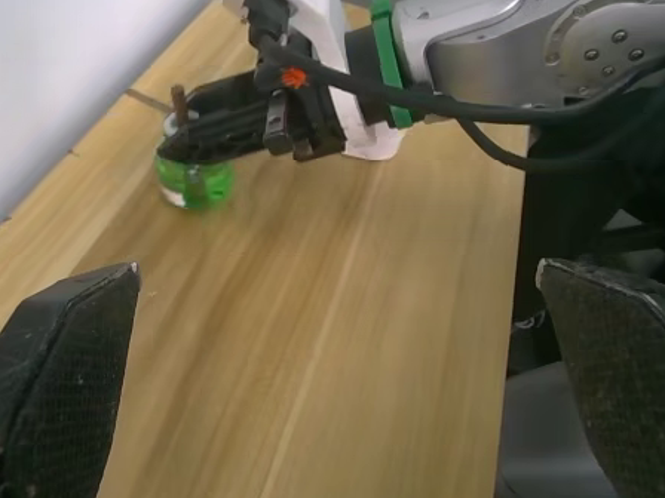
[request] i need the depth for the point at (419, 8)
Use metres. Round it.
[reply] around 0.26 m
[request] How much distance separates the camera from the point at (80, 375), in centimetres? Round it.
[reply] around 7 cm
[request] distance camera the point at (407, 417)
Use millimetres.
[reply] around 319 mm
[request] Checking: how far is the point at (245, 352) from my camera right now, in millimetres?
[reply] around 326 mm
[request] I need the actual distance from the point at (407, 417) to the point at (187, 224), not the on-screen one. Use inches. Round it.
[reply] around 7 in
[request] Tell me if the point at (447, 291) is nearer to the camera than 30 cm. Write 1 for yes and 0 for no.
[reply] 0
